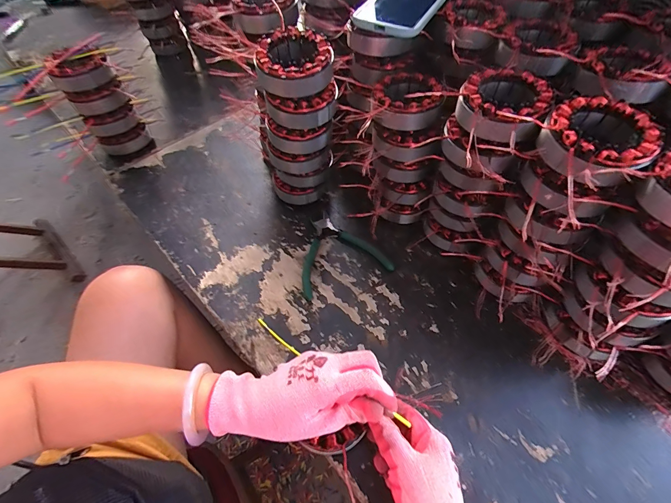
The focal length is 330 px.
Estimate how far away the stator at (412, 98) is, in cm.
40.0
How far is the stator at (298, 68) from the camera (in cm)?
38.4
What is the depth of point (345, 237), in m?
0.482
